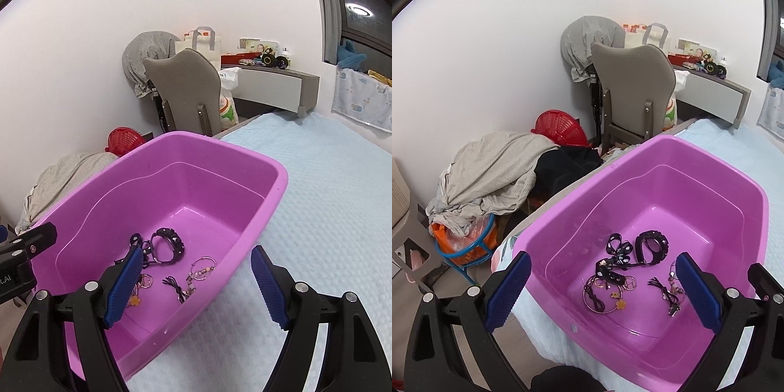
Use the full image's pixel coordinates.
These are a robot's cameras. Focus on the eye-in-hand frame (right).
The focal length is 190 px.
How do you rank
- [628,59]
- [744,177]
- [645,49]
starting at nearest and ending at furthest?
1. [744,177]
2. [645,49]
3. [628,59]

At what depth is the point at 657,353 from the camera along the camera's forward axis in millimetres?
191

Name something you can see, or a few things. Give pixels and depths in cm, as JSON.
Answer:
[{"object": "flower charm", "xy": [621, 304], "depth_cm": 28.9}, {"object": "purple plastic tub", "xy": [751, 187], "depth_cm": 23.6}, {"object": "black patterned ribbon strap", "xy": [619, 257], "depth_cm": 33.5}, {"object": "blue-framed basket", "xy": [468, 241], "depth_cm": 62.6}, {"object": "grey chair", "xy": [634, 90], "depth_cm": 72.3}, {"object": "red basket", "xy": [560, 127], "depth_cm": 95.3}]

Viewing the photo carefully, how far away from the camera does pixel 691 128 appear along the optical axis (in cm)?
71.6

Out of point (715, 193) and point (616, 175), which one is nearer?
point (616, 175)

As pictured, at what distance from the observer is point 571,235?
0.253m

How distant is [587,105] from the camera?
1304 millimetres

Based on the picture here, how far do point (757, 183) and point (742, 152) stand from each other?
1.932 feet

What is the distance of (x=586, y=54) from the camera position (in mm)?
835

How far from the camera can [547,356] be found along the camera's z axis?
0.234 m

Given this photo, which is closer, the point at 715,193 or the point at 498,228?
the point at 715,193

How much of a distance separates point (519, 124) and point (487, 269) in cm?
87.7

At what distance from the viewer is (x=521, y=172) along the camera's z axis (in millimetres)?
777

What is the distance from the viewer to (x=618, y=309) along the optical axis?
0.938 ft

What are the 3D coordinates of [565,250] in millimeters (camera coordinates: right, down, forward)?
(-33, 77, 256)

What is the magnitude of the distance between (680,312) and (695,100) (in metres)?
0.980

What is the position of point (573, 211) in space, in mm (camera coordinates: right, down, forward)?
(-18, 19, 232)

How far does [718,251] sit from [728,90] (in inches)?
31.41
